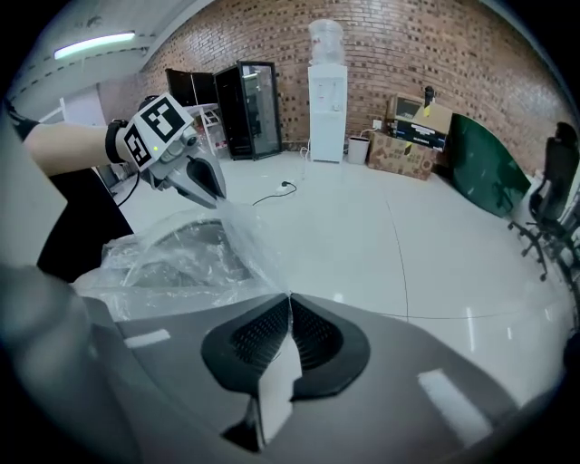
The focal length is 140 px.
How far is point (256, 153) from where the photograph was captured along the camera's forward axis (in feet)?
4.833

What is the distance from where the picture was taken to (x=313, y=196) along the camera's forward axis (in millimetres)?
815

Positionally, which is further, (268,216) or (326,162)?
(326,162)

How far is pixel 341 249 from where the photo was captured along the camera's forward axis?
523 millimetres

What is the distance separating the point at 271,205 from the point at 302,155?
0.981m

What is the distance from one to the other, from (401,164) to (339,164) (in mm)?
588

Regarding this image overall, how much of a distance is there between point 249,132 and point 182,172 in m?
1.502

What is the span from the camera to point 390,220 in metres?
0.614

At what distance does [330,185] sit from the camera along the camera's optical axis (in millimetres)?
897

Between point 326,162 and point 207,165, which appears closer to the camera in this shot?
point 207,165

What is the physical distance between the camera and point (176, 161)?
16.1 cm

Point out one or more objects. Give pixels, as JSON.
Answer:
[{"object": "bag", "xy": [182, 259]}]

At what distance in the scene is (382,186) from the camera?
0.871 meters

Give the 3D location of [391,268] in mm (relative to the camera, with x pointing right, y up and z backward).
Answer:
(384, -154, -435)

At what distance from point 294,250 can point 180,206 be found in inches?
39.28

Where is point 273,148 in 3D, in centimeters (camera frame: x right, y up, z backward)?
(-20.8, 99.1, -154.9)

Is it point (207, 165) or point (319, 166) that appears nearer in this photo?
point (207, 165)

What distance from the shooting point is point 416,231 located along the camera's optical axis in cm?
54.5
